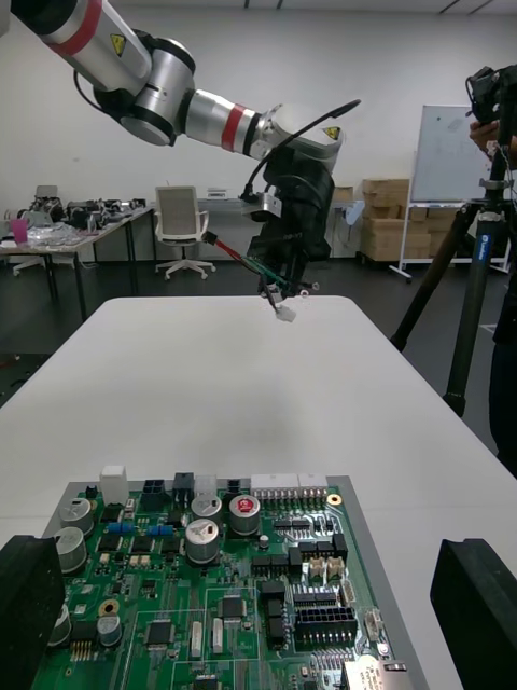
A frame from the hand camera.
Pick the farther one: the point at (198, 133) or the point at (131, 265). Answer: the point at (131, 265)
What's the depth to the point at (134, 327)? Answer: 101.9 cm
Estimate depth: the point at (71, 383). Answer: 74.1 cm
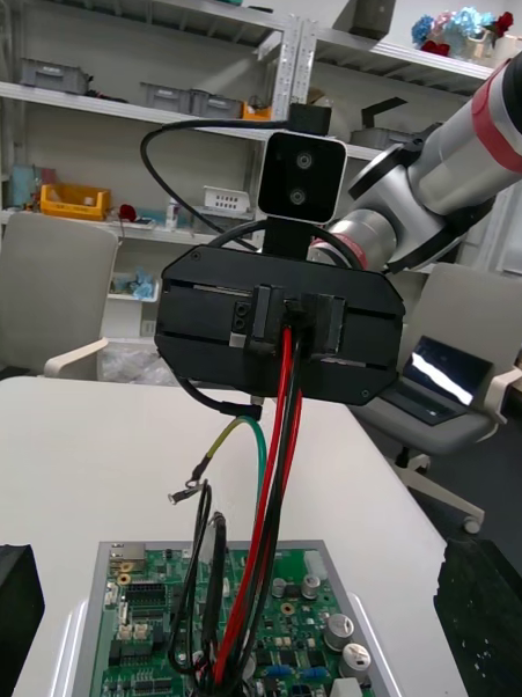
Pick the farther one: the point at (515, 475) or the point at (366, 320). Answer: the point at (515, 475)
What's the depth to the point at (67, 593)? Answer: 47.1 cm
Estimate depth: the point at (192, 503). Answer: 64.2 cm
